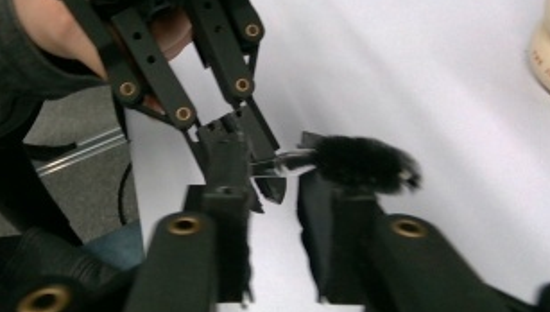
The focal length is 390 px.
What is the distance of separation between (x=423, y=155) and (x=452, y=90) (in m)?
0.060

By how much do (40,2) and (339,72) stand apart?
221mm

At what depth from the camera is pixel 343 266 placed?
88 mm

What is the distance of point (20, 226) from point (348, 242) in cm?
52.4

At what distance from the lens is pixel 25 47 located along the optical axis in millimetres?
208

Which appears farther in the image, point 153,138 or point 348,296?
point 153,138

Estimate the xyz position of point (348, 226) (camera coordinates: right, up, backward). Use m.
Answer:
(0.015, -0.015, -0.085)

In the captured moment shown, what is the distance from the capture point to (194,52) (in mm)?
375

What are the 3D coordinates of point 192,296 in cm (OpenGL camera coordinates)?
(-1.3, -2.2, -6.2)

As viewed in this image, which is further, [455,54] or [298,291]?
[455,54]

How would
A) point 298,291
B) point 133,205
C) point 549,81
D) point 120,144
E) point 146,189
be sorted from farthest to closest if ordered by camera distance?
point 120,144
point 133,205
point 146,189
point 549,81
point 298,291

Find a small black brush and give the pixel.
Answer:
(355, 164)

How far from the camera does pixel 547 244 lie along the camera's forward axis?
221mm

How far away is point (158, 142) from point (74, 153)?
1.074 m

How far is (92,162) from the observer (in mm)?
1201

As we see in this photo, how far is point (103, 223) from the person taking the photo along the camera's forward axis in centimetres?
106.5

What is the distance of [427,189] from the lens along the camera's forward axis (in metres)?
0.251

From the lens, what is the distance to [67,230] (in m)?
0.520
